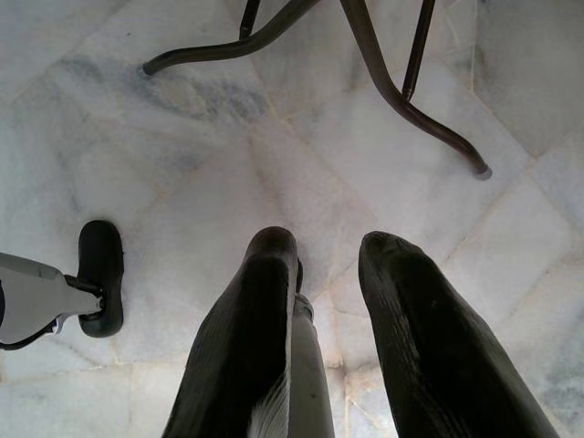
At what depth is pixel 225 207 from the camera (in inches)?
25.40

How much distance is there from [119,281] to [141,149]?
0.762 ft

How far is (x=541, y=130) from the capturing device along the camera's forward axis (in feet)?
2.228

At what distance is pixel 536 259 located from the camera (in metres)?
0.658

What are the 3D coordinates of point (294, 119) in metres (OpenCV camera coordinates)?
(0.000, -0.169, 0.660)

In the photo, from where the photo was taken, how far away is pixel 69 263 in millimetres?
632

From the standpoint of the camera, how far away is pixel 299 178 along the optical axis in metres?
0.652

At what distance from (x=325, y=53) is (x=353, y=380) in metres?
0.577

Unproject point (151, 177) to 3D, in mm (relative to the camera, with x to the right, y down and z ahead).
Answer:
(-249, -65, 648)

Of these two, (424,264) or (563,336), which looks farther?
(563,336)

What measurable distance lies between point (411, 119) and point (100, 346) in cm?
62.0

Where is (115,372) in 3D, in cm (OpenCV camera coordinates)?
(-30.1, 26.6, 62.0)

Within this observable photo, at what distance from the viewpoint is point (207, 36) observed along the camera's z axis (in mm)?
670

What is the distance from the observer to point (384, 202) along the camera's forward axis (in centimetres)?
65.4

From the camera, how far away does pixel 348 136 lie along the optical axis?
2.167 ft

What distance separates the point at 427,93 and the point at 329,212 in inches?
11.17

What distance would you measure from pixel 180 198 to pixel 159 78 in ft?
0.730

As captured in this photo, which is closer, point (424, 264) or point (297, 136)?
point (424, 264)

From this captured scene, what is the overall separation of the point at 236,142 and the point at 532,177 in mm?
537

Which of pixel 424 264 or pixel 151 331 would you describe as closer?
pixel 424 264

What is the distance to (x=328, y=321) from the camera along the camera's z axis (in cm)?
63.3
